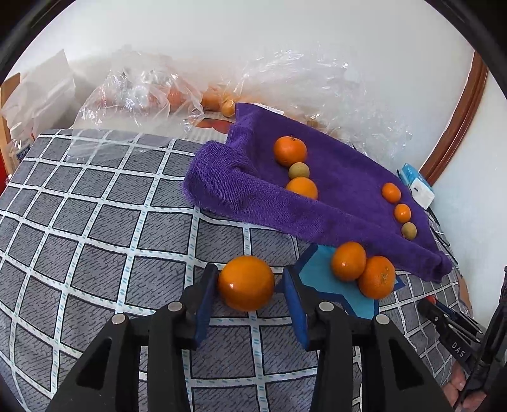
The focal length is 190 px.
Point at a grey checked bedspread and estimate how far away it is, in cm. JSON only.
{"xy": [95, 206], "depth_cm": 12.1}
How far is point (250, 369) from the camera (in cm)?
8.8
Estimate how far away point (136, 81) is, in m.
0.19
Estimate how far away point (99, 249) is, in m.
0.10
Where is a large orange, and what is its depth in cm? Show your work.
Position in the image: (246, 287)
Endpoints: (246, 255), (246, 312)
Span in pixels = 312 - 255 = 57 px
Actual span ≈ 3.3 cm
Depth = focal length · actual span / span in pixels = 190 · 3.3 / 57 = 11.0 cm
